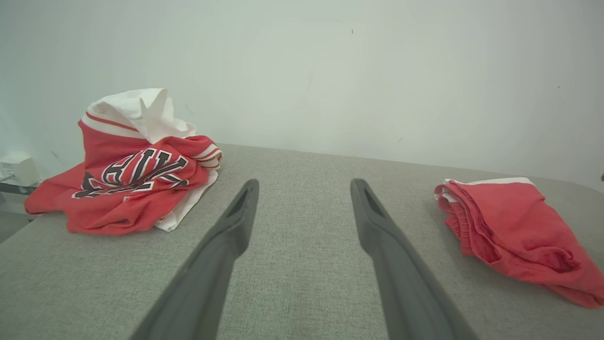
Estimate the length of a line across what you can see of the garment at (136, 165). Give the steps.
Physical span ~ 16.4 cm
Opposite edges: (91, 233), (173, 112)
Apparent span = sqrt((173 - 91)**2 + (233 - 112)**2) = 146 px
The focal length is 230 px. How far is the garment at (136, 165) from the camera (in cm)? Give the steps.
Distance from the camera = focal length * physical span / apparent span = 230 * 16.4 / 146 = 25.8 cm
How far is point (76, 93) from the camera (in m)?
0.59
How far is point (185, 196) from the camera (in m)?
0.28
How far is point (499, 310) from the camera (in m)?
0.20
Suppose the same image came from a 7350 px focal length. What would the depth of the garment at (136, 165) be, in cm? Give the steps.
Distance from the camera = focal length * physical span / apparent span = 7350 * 16.4 / 146 = 825.6 cm
